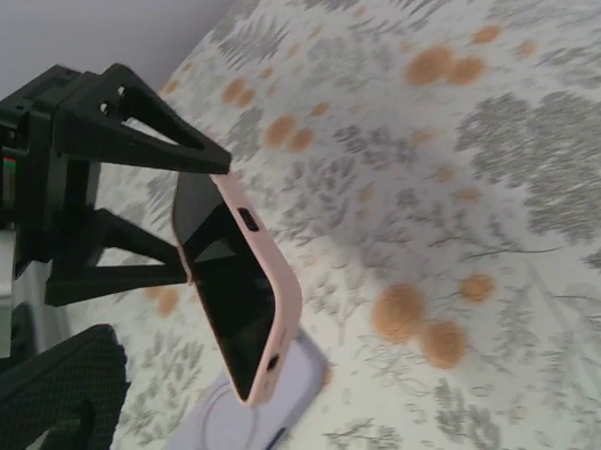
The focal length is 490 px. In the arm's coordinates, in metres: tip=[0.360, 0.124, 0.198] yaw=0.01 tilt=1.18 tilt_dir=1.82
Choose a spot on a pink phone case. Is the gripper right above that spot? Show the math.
Pink phone case: pixel (269, 256)
Going straight down, the gripper lands: below the image
Gap right in the image ≈ -0.083 m
Gap up in the image ≈ 0.072 m
Image right, in the arm's axes = (cos(yaw), sin(yaw)) = (cos(0.01), sin(0.01)) = (1.000, 0.010)
Image up, in the arm's axes = (-sin(yaw), cos(yaw)) = (-0.010, 1.000)
Move = gap right * image right + gap up * image up = -0.083 * (1.000, 0.010) + 0.072 * (-0.010, 1.000) = (-0.084, 0.071) m
New position = tip + move = (0.360, 0.124) + (-0.084, 0.071) = (0.276, 0.195) m
Length of the move = sqrt((-0.084)^2 + 0.071^2) = 0.110 m
Lined up (within 0.02 m)? 0.110 >= 0.02, so no
